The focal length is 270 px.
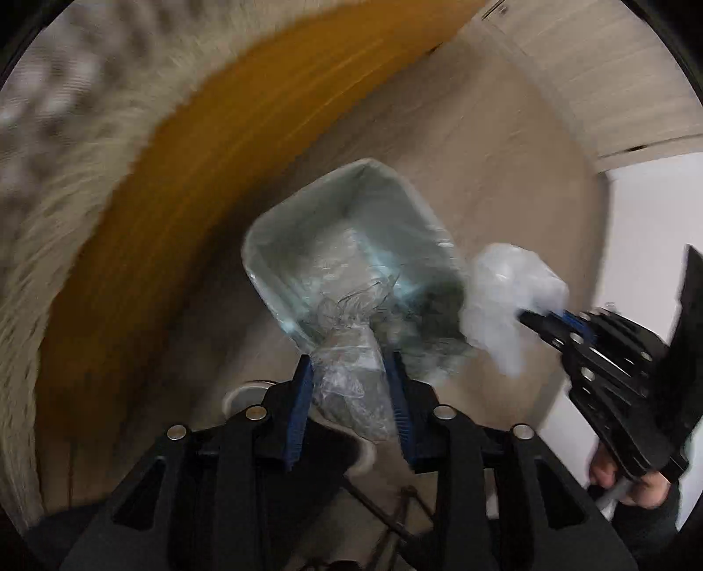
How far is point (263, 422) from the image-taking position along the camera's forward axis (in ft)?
0.234

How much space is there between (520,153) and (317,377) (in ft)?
2.095

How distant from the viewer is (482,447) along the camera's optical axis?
6.2 centimetres

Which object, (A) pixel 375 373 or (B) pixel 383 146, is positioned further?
(B) pixel 383 146

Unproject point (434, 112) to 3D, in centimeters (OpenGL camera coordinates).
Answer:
(15.7, 33.2, -39.3)

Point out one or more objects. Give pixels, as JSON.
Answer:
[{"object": "small bin", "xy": [264, 233]}, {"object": "crumpled clear plastic wrapper", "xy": [347, 382]}]

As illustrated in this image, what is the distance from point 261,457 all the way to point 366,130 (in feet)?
1.415

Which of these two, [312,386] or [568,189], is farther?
[568,189]

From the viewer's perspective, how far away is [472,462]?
0.174ft

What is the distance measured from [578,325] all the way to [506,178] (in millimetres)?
455

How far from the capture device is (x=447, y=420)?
7.1 centimetres

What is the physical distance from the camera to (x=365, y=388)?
0.112 meters

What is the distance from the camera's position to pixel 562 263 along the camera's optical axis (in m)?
0.474

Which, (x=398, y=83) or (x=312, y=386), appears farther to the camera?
(x=398, y=83)

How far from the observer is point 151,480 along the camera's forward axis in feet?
0.145

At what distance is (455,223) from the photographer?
408 millimetres

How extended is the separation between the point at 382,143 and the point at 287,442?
415mm

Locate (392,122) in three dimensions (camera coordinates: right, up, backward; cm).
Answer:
(7.2, 28.2, -37.4)
